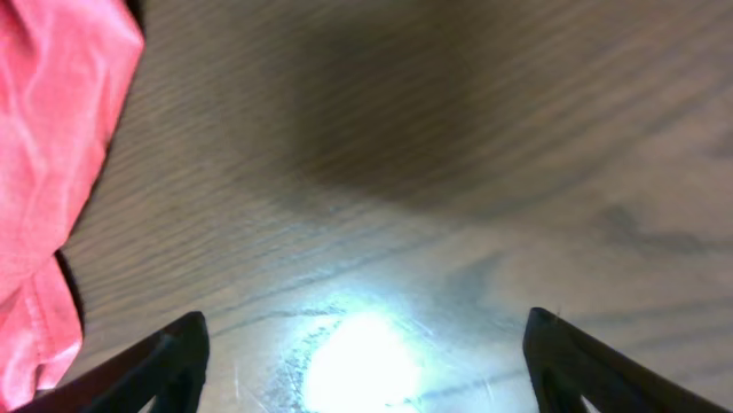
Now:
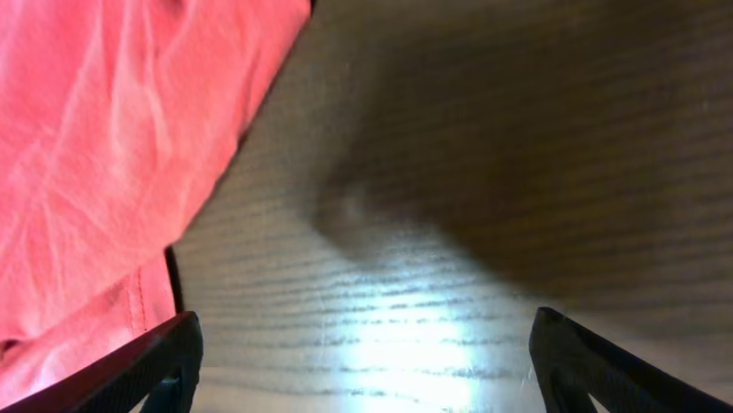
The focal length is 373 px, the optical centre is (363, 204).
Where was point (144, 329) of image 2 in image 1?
[46, 335]
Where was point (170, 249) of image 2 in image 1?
[58, 250]
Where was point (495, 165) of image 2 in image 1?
[294, 126]
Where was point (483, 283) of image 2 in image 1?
[307, 209]
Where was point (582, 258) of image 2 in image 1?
[362, 174]
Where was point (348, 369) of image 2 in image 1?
[230, 305]
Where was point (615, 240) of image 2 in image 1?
[377, 157]
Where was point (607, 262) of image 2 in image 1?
[376, 172]
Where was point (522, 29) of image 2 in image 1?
[289, 35]
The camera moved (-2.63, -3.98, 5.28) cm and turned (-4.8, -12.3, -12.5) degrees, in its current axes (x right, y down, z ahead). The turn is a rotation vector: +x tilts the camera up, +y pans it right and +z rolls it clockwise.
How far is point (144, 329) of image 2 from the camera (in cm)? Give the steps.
Same point in image 1: (46, 335)
Lens distortion: small
Corrected for the turn = (46, 335) rotated by (4.8, 12.3, 12.5) degrees = (154, 233)
Shift in y = 233 - 329 = -96 px
Pixels from centre = 233 - 204 = 29 px
Depth = (focal length * move down - pixels from centre * move ahead) / shift = (373 * (-3.98) - 29 * 5.28) / (-96) = (-1484.54 - 153.12) / (-96) = -1637.66 / (-96) = 17.1 cm
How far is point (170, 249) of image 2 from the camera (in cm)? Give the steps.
Same point in image 1: (58, 250)
Lens distortion: small
Corrected for the turn = (58, 250) rotated by (4.8, 12.3, 12.5) degrees = (174, 165)
Shift in y = 165 - 249 = -84 px
Pixels from centre = 165 - 204 = -39 px
Depth = (focal length * move down - pixels from centre * move ahead) / shift = (373 * (-3.98) - (-39) * 5.28) / (-84) = (-1484.54 - (-205.92)) / (-84) = -1278.62 / (-84) = 15.2 cm
